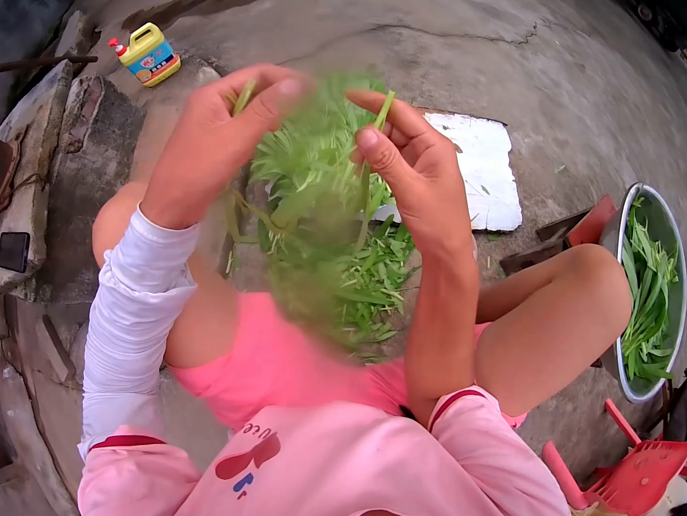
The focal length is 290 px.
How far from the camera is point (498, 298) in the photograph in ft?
1.144

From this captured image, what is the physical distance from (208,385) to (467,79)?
98.6 centimetres

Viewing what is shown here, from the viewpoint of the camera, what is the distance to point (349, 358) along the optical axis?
2.113 ft

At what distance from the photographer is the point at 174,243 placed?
0.170 metres

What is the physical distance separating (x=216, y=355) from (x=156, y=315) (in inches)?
4.94

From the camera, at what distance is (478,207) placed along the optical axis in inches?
26.08

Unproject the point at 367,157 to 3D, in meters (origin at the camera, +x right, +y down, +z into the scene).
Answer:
(0.017, -0.067, 0.188)

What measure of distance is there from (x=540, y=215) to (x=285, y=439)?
824 mm

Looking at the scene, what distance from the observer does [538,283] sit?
28.7 cm

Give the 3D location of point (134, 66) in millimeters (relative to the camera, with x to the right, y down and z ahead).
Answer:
(-571, -552, 526)

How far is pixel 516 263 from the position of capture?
1.940 feet

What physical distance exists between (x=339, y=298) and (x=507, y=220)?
46.9 centimetres

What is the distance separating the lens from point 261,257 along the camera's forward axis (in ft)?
2.217

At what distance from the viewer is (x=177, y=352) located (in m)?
0.272

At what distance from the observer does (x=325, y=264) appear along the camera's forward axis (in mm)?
652

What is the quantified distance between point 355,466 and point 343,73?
2.491ft

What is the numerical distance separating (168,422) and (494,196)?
1022mm

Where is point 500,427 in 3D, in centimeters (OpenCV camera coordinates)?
(16.1, 16.5, 22.2)
